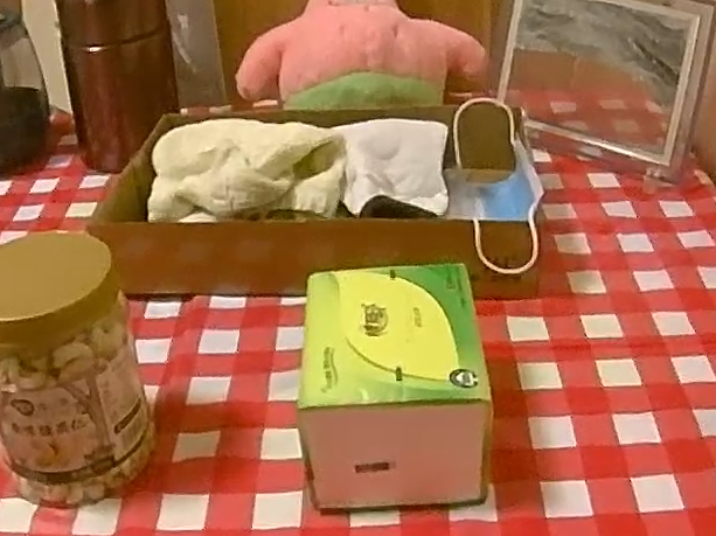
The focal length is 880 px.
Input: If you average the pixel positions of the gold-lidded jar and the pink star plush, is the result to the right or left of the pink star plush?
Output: left
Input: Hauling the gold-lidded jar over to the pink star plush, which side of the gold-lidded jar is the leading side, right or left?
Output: right
